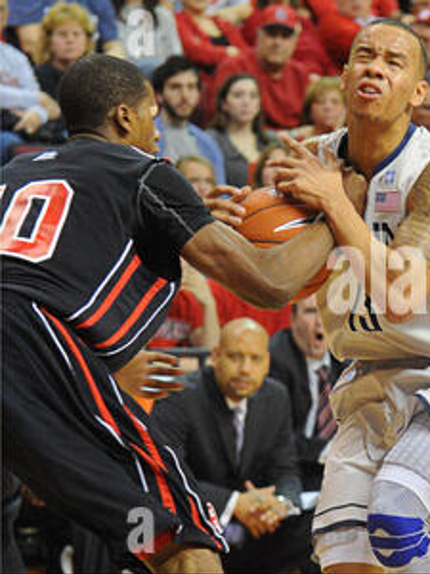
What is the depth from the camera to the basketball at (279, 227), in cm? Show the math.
Opposite edges: (251, 191), (325, 281)
Physical size across the view: about 34.6 cm
Size in pixels = sqrt((325 - 251)^2 + (281 - 191)^2) = 117 px
Focal length: about 2720 px
Distance from the camera = focal length * physical size / size in pixels = 2720 * 34.6 / 117 = 804.4 cm
